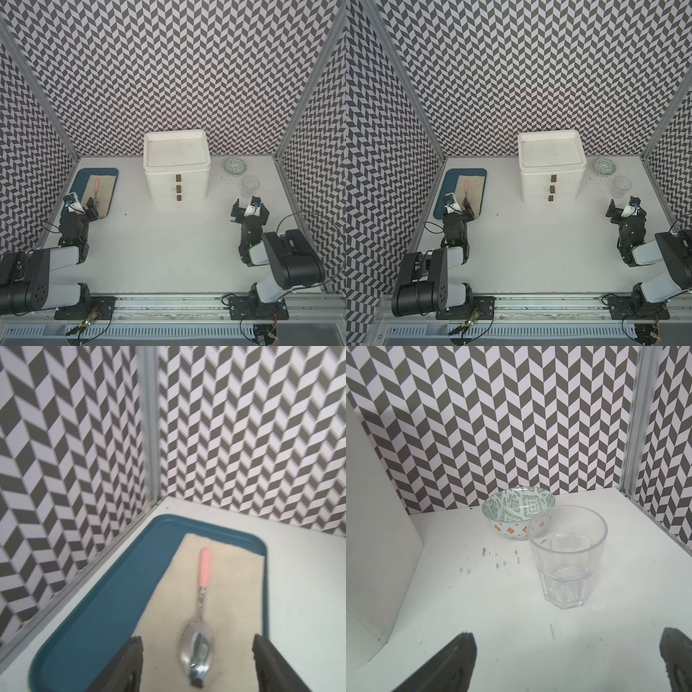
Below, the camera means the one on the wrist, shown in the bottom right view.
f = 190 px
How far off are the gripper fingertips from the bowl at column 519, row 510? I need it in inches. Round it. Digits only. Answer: 12
